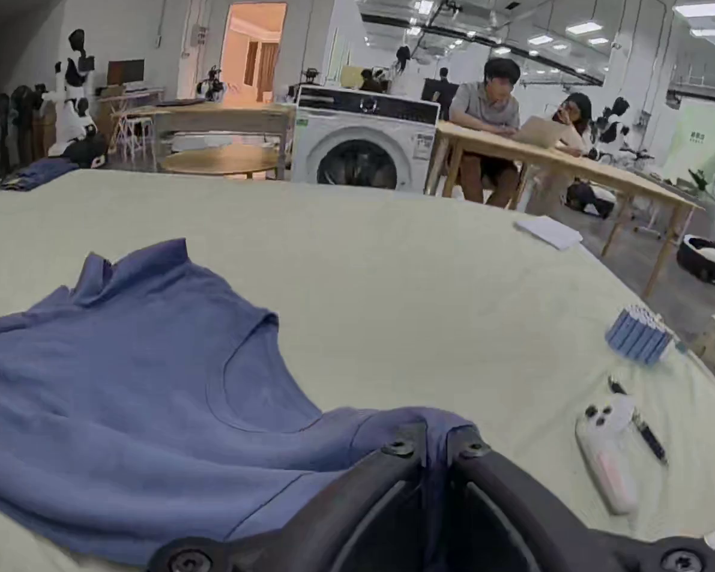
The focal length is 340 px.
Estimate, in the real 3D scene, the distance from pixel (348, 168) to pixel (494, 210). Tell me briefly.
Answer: From pixel (348, 168) to pixel (494, 210) it is 0.72 m.
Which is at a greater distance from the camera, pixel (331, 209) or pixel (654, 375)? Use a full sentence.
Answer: Of pixel (331, 209) and pixel (654, 375), the one with the larger depth is pixel (331, 209).
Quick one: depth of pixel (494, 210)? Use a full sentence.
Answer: The distance between the camera and pixel (494, 210) comes out to 0.95 m.
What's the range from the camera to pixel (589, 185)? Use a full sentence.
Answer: Seen from the camera, pixel (589, 185) lies at a depth of 3.29 m.
